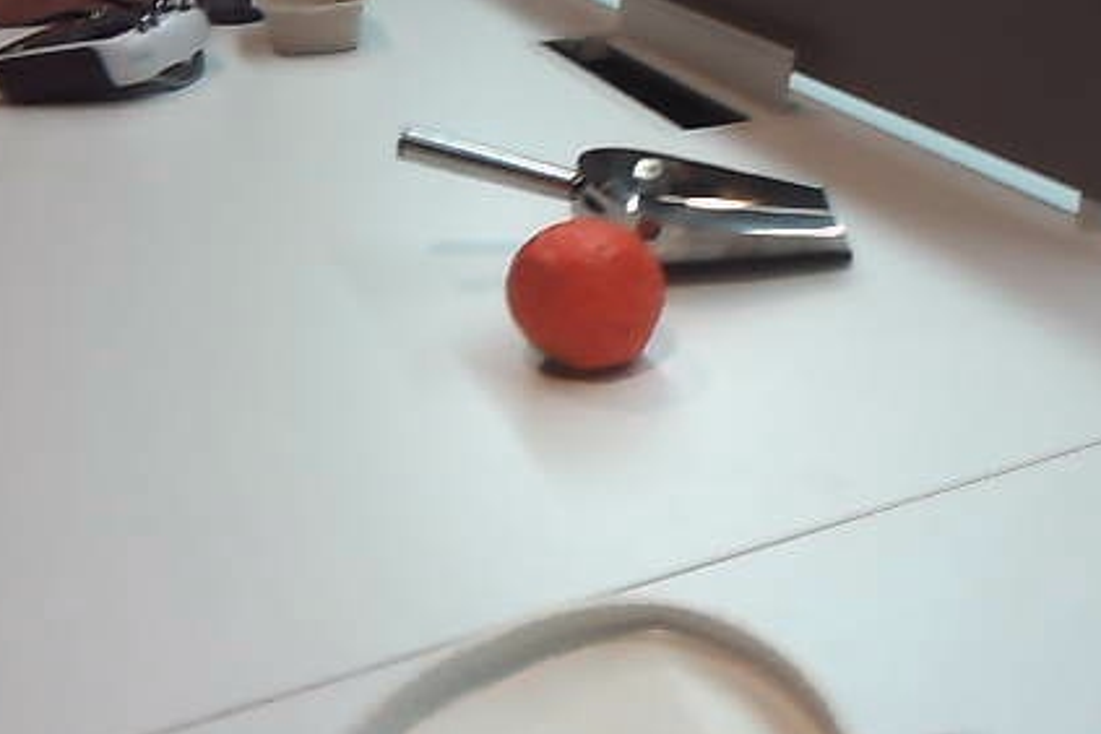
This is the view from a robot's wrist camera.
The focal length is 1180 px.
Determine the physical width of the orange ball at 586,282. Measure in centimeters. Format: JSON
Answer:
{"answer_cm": 7.3}
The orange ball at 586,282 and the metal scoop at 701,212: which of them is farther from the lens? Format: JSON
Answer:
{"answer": "metal scoop"}
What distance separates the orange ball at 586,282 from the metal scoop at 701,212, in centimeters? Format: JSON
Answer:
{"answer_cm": 14.0}
